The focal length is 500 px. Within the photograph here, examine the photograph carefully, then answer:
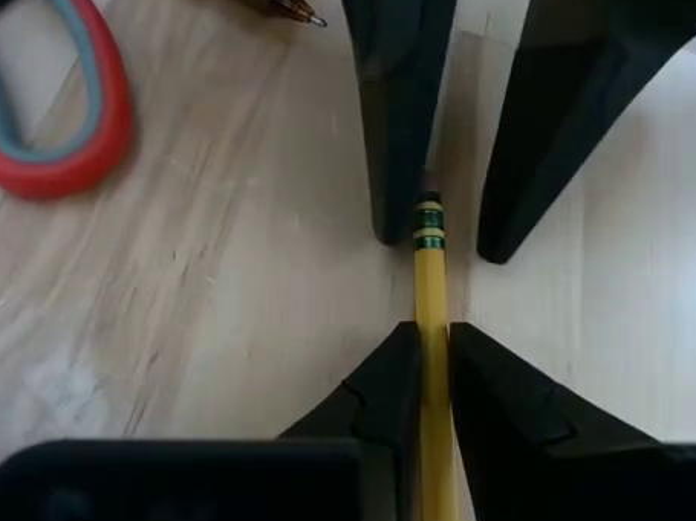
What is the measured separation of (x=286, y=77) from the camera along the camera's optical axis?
0.131 metres

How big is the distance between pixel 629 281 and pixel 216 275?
10.5 centimetres

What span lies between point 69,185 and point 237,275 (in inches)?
1.55

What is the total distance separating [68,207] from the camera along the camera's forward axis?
11.1cm

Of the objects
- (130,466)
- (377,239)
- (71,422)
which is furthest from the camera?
(377,239)

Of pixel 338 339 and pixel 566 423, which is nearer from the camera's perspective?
pixel 566 423

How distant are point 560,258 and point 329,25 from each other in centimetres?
9.0

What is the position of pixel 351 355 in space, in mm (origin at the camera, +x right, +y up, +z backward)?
(1, -21, -109)

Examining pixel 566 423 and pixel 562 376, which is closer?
pixel 566 423

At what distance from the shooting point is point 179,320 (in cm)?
10.6

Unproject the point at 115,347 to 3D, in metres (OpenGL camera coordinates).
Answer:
(-0.046, -0.017, -0.103)

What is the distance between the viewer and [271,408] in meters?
0.103

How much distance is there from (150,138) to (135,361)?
51mm

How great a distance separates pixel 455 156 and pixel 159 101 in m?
0.075

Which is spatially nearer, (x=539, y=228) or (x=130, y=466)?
(x=130, y=466)

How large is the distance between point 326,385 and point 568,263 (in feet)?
0.230

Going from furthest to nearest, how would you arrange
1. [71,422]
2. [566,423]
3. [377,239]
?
[377,239] > [71,422] > [566,423]

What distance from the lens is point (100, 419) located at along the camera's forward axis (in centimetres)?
9.8

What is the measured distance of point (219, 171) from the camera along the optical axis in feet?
0.390

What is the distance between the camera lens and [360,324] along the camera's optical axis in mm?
112

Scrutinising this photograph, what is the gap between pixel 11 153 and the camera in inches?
4.21

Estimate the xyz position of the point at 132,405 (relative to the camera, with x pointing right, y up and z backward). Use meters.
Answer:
(-0.042, -0.028, -0.100)

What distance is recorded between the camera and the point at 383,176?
0.336 feet
